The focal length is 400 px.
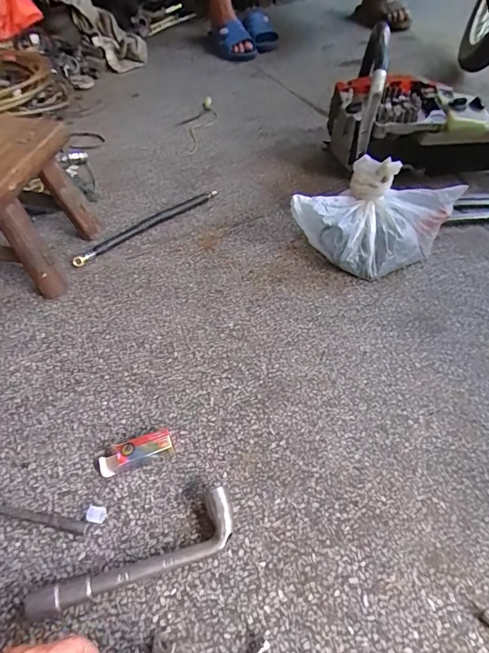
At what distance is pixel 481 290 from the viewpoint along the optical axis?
653 millimetres

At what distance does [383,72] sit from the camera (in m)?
0.707

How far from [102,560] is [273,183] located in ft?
2.456

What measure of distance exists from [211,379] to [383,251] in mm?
352

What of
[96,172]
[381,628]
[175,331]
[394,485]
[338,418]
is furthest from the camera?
[96,172]

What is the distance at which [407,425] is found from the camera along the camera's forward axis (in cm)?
50.7

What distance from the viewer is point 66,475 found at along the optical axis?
1.601ft

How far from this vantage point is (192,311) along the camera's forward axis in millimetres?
643

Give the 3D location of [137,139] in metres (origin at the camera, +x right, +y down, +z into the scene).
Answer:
(-0.274, -0.479, 1.046)

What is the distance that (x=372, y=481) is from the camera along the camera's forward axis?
0.464 metres

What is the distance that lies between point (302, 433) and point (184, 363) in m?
0.195

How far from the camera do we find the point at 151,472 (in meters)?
0.483

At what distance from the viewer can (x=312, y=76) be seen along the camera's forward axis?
4.373ft

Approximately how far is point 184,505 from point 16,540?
0.185 meters

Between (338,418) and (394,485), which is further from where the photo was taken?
(338,418)

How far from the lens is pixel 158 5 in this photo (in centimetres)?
187.2

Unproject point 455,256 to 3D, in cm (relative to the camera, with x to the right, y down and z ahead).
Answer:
(37.3, -12.3, 70.5)

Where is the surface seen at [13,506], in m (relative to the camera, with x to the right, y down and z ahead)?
(-0.263, 0.206, 0.467)

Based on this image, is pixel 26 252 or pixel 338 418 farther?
pixel 26 252

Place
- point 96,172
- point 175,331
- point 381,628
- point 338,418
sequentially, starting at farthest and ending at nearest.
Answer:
point 96,172 > point 175,331 > point 338,418 > point 381,628

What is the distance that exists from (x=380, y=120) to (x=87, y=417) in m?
0.760

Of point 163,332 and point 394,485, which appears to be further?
point 163,332

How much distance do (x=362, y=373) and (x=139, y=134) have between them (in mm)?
867
